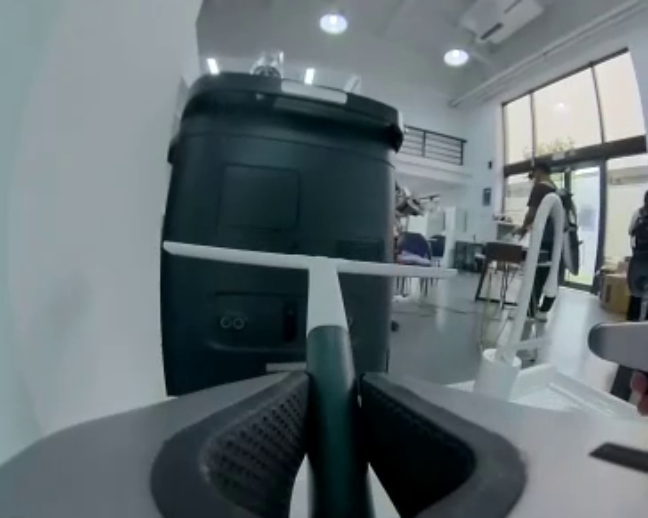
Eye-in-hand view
The point at (342, 328) and the point at (437, 63) differ in depth, and the closer of them is the point at (342, 328).
The distance from the camera to the dark green handle at (335, 485) is 9 centimeters.
The point at (497, 63) lies at roughly 412 centimeters from the camera.
Between the point at (390, 403) and the dark green handle at (335, 485), the distance is 4 centimeters.
The estimated distance from the point at (207, 50) to the point at (437, 63) is 486 centimeters.
The nearer to the camera, of the point at (390, 403) and the point at (207, 50), is the point at (390, 403).
The distance from the point at (440, 394) to the point at (497, 63) is 670 centimeters.
